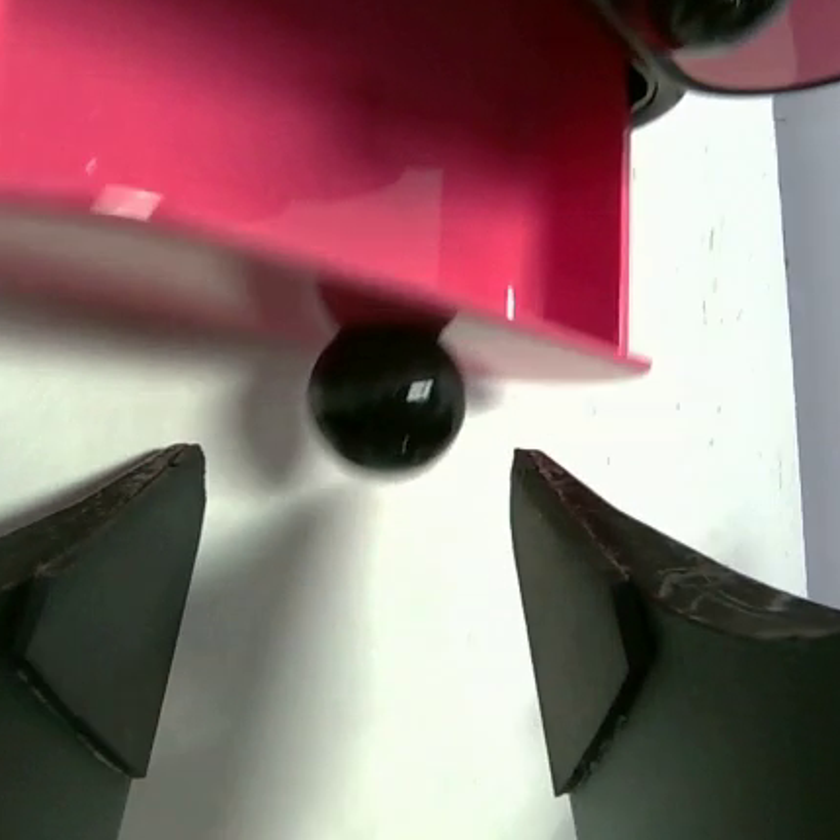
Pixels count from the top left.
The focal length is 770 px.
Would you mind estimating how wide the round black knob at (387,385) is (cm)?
2.9 centimetres
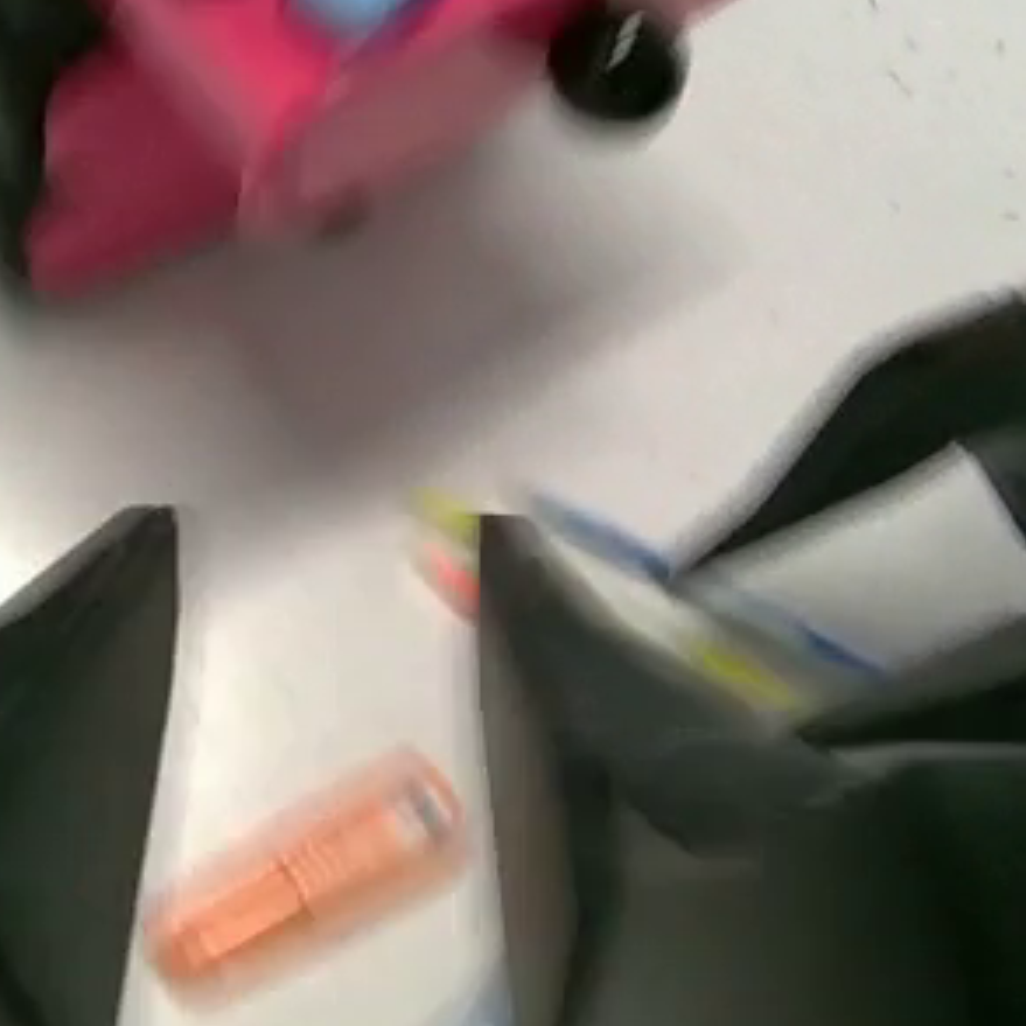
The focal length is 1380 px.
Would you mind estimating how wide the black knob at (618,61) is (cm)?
2.8 centimetres
